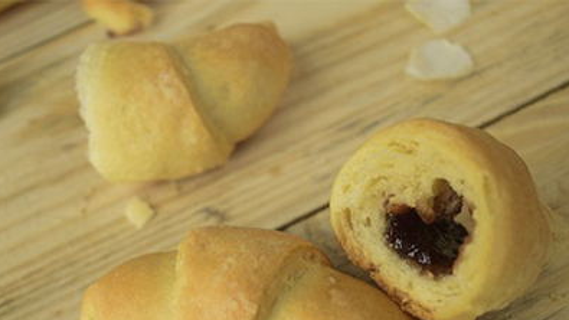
For this image, is the camera closer to the dark red jam filling or not, when compared with the white flower petal located at (438, 61)? Yes or no?
=> yes
The cut open pastry located at (440, 221) is less than 80 centimetres from camera, true? Yes or no?
=> yes
Which is the more distant of pixel (481, 291) and pixel (42, 198)?
=> pixel (42, 198)
What's the distance from my viewpoint to pixel (555, 287)? (Unit: centimeters) A rough figure will do.
=> 36 centimetres
The white flower petal located at (438, 61) is how far from the dark red jam filling located at (425, 238)? (Unit: centimeters) A rough figure will do.
=> 9 centimetres
If I drew a straight line from the cut open pastry located at (440, 221) to pixel (42, 198), how long would it be? (Unit: centimeters) A rough figure will do.
=> 13 centimetres
distance from camera to pixel (147, 68)? (Unit: centimeters) A rough figure will do.
=> 38 centimetres
